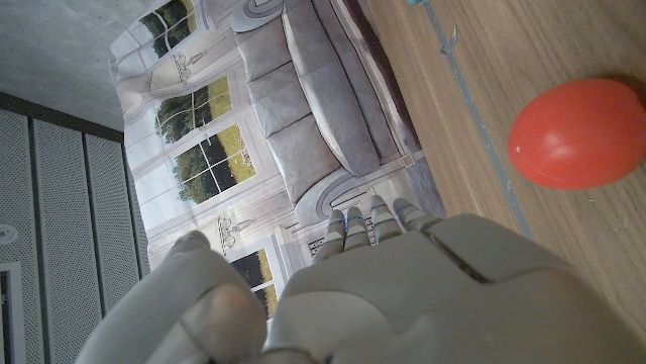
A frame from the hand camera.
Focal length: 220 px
Operator: Out of the ball at 578,133 and the spot at 233,90, which one is the farther away? Answer in a sentence.
Robot: That's the spot at 233,90.
Operator: depth of the spot at 61,32
Answer in a sentence.
Robot: Its depth is about 0.818 m.
Operator: how far apart the ball at 578,133 and the spot at 74,46
Answer in a sentence.
Robot: It comes to 1.389 m.
Operator: how far between the spot at 233,90 and the spot at 116,257
Tell me briefly.
Robot: Close to 1.026 m.
Operator: Could you estimate how far the spot at 384,170 is from the camera? Answer in a sentence.
Robot: The depth is 0.540 m.
Operator: From this vantage point, how far off is the spot at 251,196? Tell me briefly.
Robot: Somewhere near 0.617 m.
